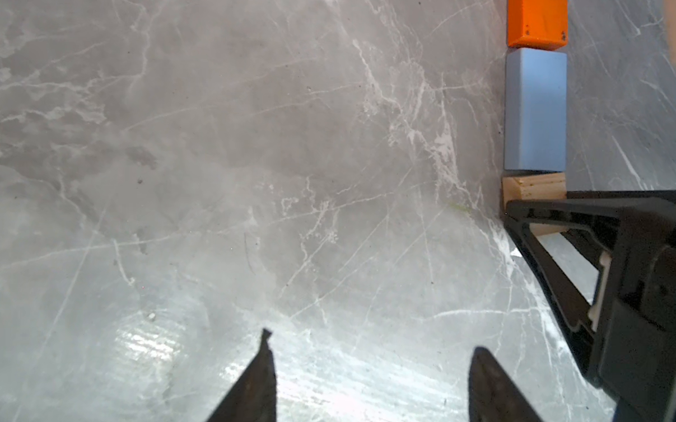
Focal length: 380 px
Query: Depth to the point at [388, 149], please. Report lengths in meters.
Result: 0.187 metres.
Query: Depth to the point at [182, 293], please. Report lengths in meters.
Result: 0.178 metres.
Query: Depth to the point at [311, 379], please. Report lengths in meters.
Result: 0.191 metres.
